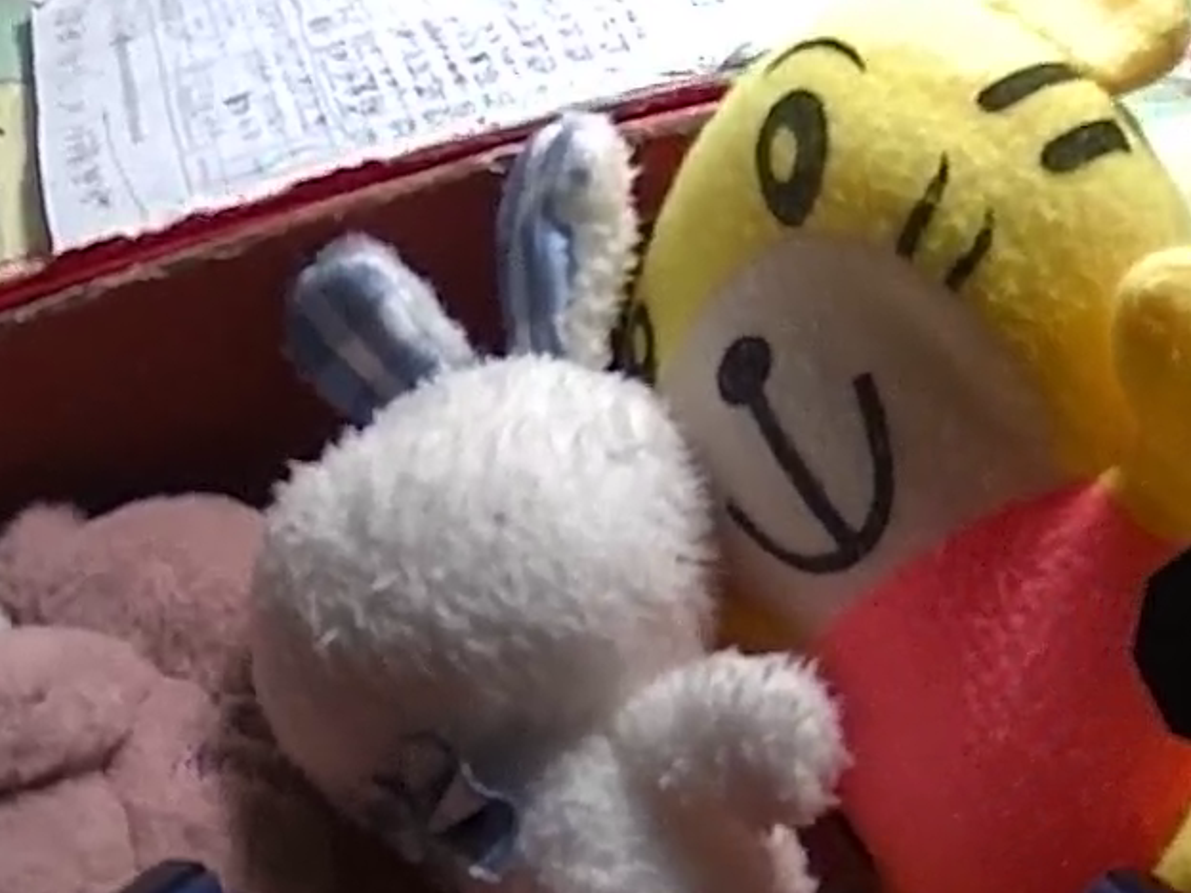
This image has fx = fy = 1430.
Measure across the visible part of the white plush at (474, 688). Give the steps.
Physical size ≈ 6.7 cm
Endpoints: (293, 757), (715, 598)
Size in the image = √((715 − 293)² + (757 − 598)²) = 451 px
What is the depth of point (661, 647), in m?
0.20
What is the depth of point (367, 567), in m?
0.20
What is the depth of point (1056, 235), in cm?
18.4
